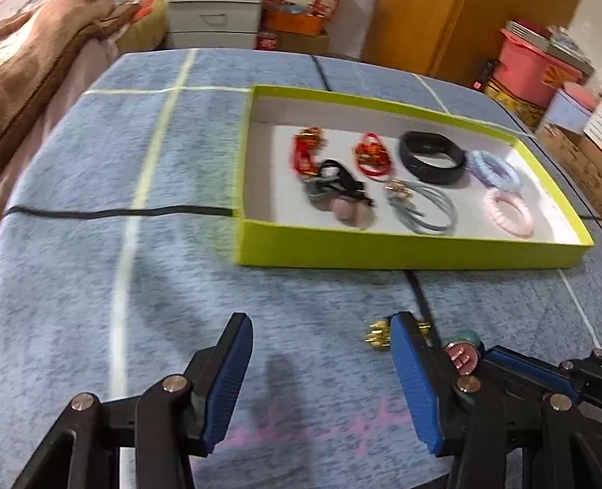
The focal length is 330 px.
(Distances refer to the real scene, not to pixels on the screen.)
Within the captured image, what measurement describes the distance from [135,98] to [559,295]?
40.1 cm

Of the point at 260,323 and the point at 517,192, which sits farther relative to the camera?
the point at 517,192

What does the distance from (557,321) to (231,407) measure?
222 millimetres

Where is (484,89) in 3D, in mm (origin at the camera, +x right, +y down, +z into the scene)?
(678, -580, 983)

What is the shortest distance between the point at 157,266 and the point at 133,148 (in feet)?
0.357

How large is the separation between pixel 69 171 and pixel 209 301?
0.479 feet

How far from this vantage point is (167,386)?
7.6cm

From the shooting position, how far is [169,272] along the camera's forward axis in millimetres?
155

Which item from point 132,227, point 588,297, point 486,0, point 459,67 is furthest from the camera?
point 459,67

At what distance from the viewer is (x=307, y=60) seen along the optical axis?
0.368m

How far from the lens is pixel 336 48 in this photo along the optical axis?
1618 millimetres

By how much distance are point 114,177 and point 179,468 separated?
19.2cm

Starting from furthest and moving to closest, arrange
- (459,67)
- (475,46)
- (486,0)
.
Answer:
(459,67), (475,46), (486,0)

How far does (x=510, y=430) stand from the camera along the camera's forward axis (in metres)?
0.060

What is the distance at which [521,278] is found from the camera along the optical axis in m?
0.196

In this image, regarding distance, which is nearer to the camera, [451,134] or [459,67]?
[451,134]

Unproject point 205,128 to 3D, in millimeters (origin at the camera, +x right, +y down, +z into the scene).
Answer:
(-77, -91, 240)

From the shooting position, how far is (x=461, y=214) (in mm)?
223

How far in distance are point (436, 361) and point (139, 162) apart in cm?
21.2

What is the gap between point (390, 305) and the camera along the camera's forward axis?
168 millimetres

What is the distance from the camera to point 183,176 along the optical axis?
0.199 meters

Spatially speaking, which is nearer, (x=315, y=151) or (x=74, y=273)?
(x=74, y=273)

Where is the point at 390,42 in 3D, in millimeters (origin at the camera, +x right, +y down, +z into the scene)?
(402, -935, 1264)
